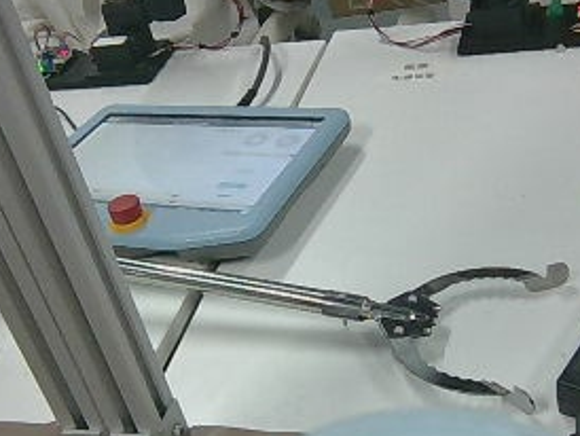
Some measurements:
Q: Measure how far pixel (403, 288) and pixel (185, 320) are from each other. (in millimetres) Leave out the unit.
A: 175
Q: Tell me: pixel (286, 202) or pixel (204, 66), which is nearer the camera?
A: pixel (286, 202)
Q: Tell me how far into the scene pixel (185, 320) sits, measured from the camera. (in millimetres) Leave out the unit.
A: 787
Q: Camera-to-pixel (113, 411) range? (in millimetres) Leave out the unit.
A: 537
